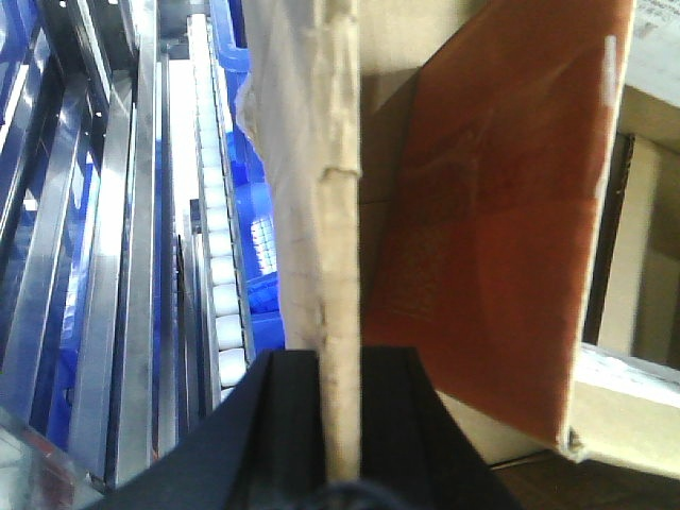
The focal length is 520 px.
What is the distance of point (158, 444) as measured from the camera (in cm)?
40.8

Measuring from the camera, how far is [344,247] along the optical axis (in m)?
0.082

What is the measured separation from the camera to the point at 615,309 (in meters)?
0.317

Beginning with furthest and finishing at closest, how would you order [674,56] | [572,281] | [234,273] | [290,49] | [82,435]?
1. [234,273]
2. [82,435]
3. [674,56]
4. [572,281]
5. [290,49]

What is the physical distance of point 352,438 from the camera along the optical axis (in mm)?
77

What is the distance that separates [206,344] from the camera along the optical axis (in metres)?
0.472

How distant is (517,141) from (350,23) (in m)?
0.126

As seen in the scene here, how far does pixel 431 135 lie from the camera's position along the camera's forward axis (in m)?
0.266

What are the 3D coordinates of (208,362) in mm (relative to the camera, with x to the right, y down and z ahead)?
(-105, 115, 464)

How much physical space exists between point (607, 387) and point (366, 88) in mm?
184

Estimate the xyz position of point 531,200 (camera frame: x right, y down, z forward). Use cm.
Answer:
(6.5, -1.0, 17.0)

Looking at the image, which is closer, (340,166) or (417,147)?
(340,166)

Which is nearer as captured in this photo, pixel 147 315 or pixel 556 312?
pixel 556 312

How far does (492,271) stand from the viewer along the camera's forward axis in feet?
0.598

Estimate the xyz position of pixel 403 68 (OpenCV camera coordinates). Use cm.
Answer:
(4.2, -9.1, 29.2)

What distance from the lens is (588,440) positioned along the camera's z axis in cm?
15.5

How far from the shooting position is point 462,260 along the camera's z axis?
0.678 ft

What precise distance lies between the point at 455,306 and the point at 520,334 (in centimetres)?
4.4

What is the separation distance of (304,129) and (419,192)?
18.5cm

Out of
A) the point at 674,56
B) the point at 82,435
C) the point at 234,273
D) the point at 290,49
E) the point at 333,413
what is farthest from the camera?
the point at 234,273

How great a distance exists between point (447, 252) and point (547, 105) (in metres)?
0.072

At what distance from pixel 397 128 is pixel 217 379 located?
0.281m

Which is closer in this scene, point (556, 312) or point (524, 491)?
point (556, 312)
